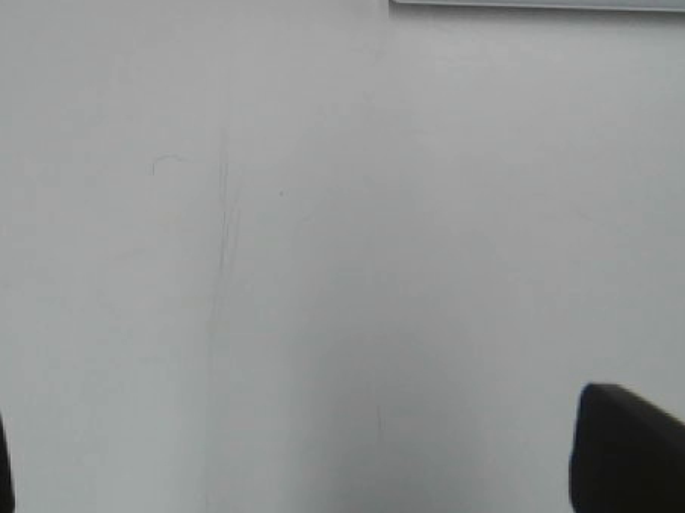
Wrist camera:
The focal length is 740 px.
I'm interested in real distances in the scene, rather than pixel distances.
The vector from the spot at pixel x=514, y=406 to the spot at pixel x=298, y=96 has a length of 19.7 cm.
From the lens, the spot at pixel x=593, y=38 is about 42.9 cm away.
Weighing the spot at pixel x=498, y=377 against the spot at pixel x=416, y=115 for camera distance, the nearer is the spot at pixel x=498, y=377.
The spot at pixel x=498, y=377 and the spot at pixel x=593, y=38 sit about 20.5 cm from each other.
The spot at pixel x=309, y=509 has a depth from the camera of 32.3 cm.
Along the camera's viewing axis, the spot at pixel x=514, y=406 is 34.7 cm out.
The straight-line distance between the spot at pixel x=309, y=509 and the spot at pixel x=145, y=283 is 13.2 cm.
The photo places the spot at pixel x=145, y=283 at a depth of 36.1 cm.
